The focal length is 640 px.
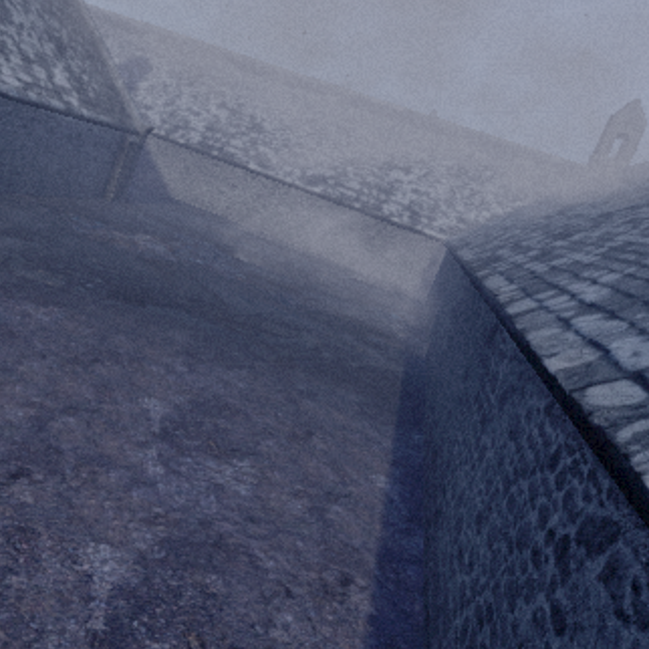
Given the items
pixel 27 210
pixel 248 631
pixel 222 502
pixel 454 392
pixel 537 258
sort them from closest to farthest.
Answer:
pixel 248 631
pixel 222 502
pixel 454 392
pixel 537 258
pixel 27 210

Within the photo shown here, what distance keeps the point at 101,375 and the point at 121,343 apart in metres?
1.53

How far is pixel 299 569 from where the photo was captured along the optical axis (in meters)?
6.53

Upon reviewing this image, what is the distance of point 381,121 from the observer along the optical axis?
120ft

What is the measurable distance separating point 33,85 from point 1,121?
183 centimetres

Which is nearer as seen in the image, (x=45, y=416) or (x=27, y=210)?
(x=45, y=416)

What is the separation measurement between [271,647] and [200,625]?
1.93ft

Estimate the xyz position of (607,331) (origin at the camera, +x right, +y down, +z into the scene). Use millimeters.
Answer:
(2134, 15, 5340)

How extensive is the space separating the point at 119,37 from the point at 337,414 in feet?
115

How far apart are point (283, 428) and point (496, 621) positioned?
17.5 ft

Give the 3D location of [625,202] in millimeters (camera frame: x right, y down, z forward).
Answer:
(7200, -3081, 16599)

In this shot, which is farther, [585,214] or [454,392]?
[585,214]

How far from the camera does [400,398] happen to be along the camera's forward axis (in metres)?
13.6

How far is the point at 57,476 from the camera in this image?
20.3 ft

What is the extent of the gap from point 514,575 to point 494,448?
198 cm

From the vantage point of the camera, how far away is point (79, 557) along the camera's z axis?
5.33 metres

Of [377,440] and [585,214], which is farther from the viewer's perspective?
[585,214]

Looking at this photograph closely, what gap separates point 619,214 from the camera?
43.9 ft

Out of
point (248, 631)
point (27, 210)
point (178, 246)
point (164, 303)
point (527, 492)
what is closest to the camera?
point (527, 492)

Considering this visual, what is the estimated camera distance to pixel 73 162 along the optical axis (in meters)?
20.8

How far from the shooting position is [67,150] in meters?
20.2

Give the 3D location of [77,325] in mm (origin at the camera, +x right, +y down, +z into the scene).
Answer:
(-4079, -7, 10191)

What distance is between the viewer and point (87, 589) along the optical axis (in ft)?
16.5
